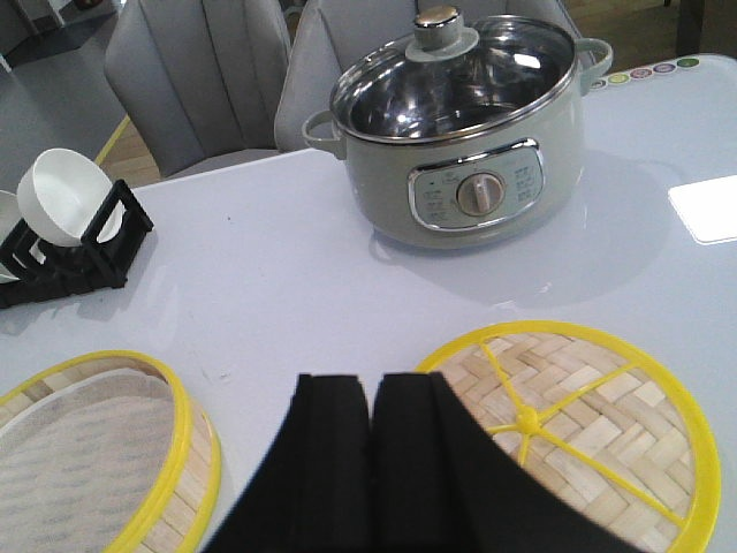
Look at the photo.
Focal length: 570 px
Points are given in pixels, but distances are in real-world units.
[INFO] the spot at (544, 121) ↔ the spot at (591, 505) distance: 0.304 m
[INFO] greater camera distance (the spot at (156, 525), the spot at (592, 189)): the spot at (592, 189)
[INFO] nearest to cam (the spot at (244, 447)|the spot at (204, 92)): the spot at (244, 447)
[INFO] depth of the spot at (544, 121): 0.487 m
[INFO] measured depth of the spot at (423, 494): 0.080 m
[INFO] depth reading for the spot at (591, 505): 0.338 m
